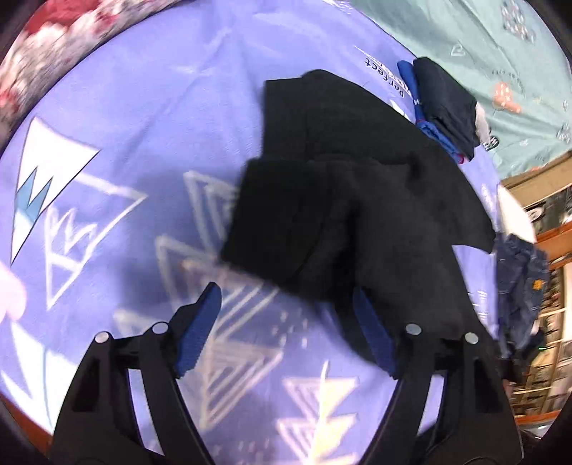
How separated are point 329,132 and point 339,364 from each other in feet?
0.674

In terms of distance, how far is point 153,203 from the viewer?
0.408 ft

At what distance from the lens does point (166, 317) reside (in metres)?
0.112

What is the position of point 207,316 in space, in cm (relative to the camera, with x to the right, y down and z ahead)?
(-3.5, 4.0, 8.9)

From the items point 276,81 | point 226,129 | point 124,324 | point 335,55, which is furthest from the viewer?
point 335,55

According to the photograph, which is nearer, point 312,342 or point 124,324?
point 124,324

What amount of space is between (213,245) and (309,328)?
91 millimetres

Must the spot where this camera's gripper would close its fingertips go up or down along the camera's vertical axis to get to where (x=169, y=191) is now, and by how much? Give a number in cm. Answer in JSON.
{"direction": "up", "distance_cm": 5.9}

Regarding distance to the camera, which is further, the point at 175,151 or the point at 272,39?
the point at 272,39

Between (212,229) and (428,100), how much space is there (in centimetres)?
41.9

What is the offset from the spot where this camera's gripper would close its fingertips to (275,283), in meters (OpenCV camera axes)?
(-0.007, 0.003, 0.015)

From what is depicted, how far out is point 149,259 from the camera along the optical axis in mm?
115

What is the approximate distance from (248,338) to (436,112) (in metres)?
0.437

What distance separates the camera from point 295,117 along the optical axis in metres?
0.186

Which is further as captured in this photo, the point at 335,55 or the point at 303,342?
the point at 335,55

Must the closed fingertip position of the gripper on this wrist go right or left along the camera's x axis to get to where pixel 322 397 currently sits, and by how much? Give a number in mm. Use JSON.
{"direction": "right", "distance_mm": 30}

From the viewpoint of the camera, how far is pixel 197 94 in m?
0.154

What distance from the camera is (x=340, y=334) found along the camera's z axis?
0.523 ft

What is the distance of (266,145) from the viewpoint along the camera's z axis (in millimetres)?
176

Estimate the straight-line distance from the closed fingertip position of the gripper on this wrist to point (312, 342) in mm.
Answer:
58

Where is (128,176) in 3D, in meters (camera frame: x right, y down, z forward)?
(-0.106, -0.034, 0.118)

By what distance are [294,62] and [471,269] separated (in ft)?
1.642

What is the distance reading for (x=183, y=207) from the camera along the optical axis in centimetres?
13.4

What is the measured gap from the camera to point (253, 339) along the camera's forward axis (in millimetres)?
132

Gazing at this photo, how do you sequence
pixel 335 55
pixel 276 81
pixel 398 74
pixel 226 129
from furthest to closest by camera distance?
pixel 398 74 > pixel 335 55 > pixel 276 81 > pixel 226 129

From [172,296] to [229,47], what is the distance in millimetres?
253

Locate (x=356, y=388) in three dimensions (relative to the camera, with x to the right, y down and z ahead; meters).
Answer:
(0.063, 0.145, 0.151)
